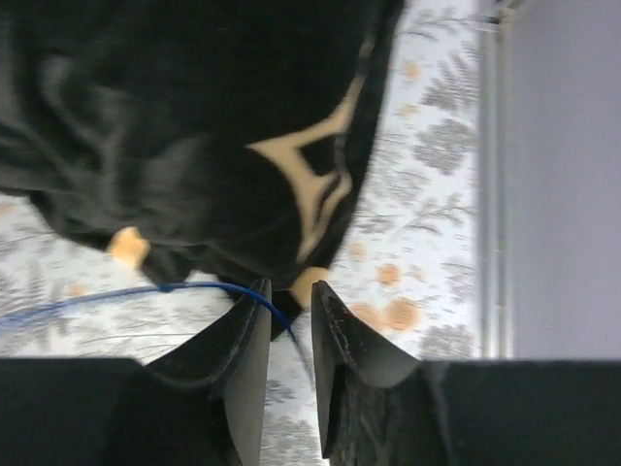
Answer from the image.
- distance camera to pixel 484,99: 44.8 cm
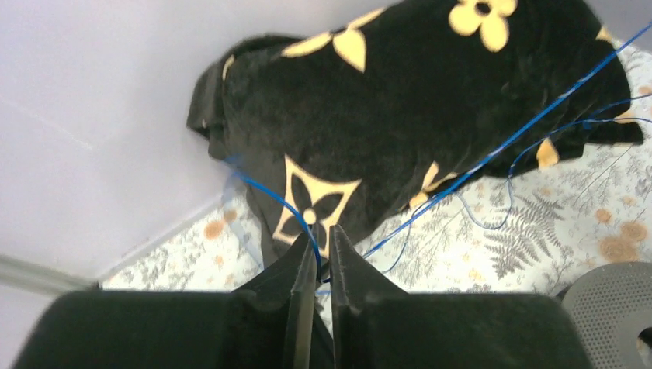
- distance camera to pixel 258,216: 52.8 cm
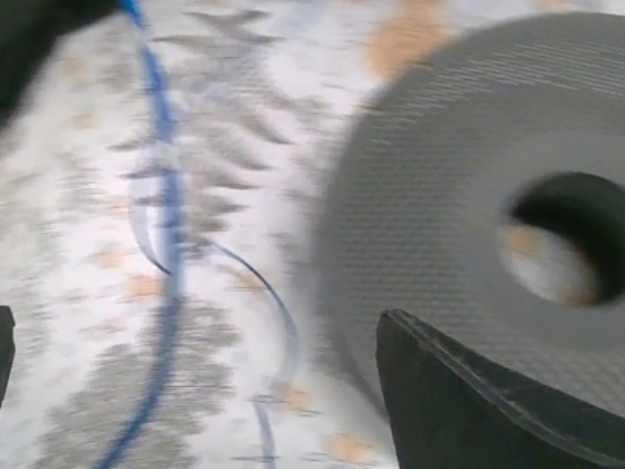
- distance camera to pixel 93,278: 35.2 cm
